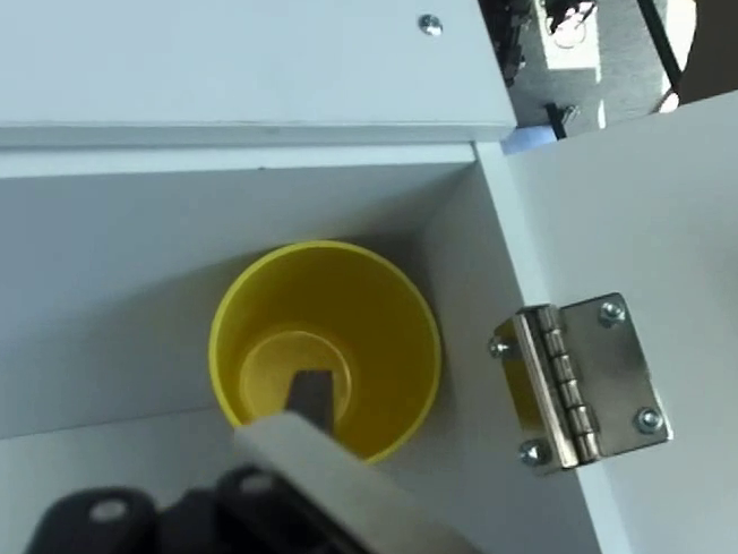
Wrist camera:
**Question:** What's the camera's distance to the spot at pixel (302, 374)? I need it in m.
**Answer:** roughly 0.149 m

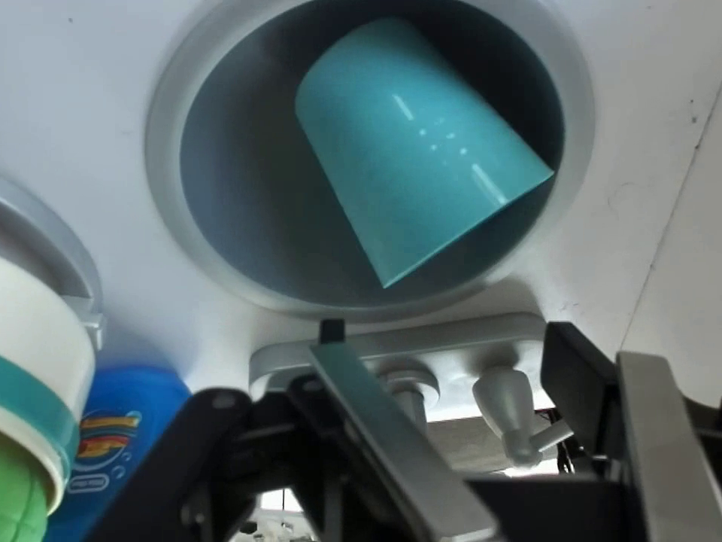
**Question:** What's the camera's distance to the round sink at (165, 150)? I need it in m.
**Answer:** roughly 0.192 m

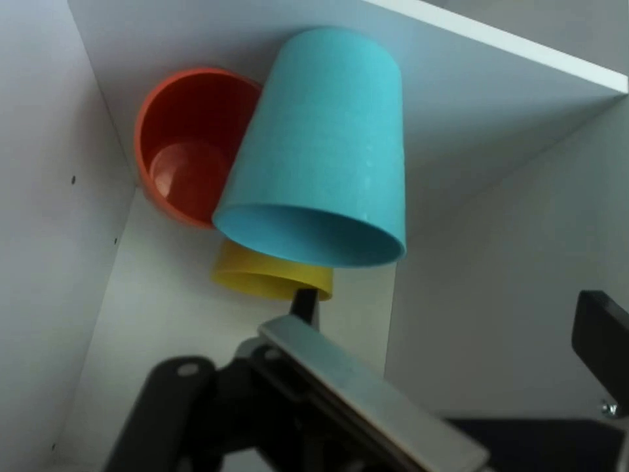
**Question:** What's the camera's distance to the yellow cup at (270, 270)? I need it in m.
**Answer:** roughly 0.274 m

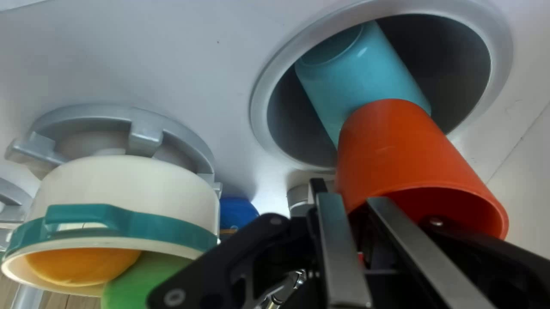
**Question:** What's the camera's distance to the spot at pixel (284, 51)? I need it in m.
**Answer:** roughly 0.167 m

